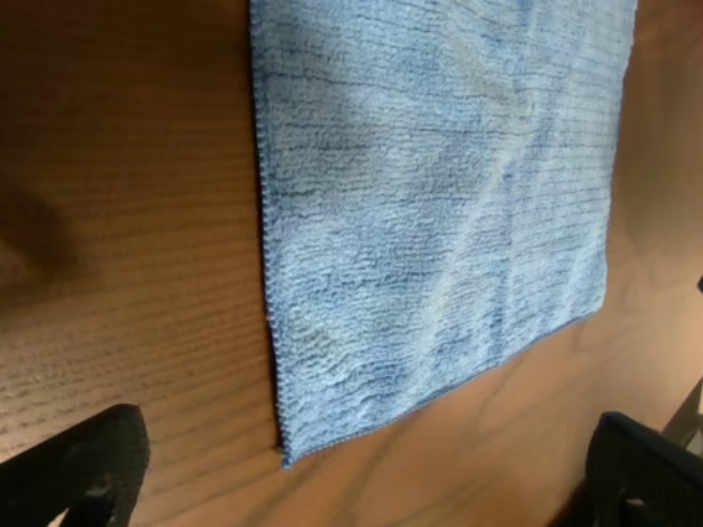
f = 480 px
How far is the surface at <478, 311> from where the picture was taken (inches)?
9.7
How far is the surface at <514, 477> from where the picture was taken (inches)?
12.9
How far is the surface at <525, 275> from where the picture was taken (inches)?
11.0
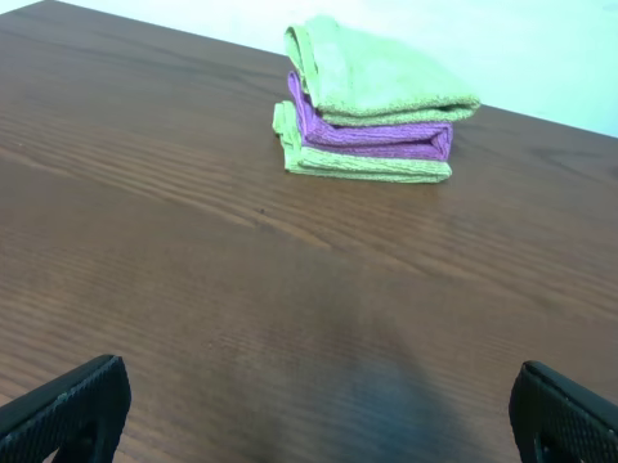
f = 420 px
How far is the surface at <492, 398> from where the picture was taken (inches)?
9.9
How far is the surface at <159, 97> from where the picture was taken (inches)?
18.0
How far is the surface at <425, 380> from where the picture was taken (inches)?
10.0
